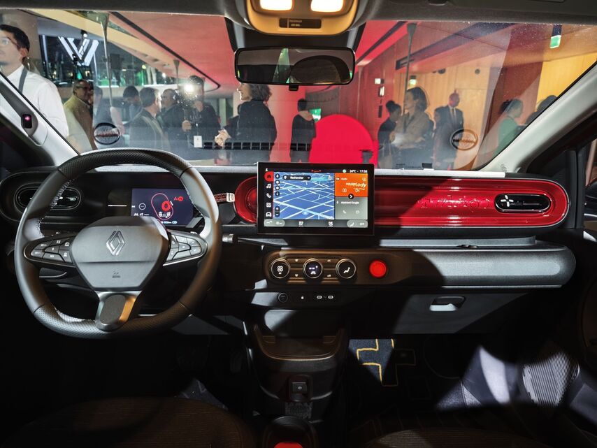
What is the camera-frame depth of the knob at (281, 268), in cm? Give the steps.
Edges: (280, 258), (280, 279)
True size across the line of sight ≈ 4.6 cm
Size in pixels = 279 − 258 = 21 px
Focal length ≈ 400 px
Depth = focal length × true size ÷ size in pixels = 400 × 4.6 ÷ 21 = 87.6 cm
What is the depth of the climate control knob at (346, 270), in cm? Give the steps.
Edges: (346, 258), (346, 279)
True size across the line of sight ≈ 4.6 cm
Size in pixels = 279 − 258 = 21 px
Depth = focal length × true size ÷ size in pixels = 400 × 4.6 ÷ 21 = 87.6 cm
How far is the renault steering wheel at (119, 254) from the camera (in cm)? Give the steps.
Edges: (14, 240), (222, 240)
True size across the line of sight ≈ 38.5 cm
Size in pixels = 222 − 14 = 208 px
Depth = focal length × true size ÷ size in pixels = 400 × 38.5 ÷ 208 = 74.0 cm
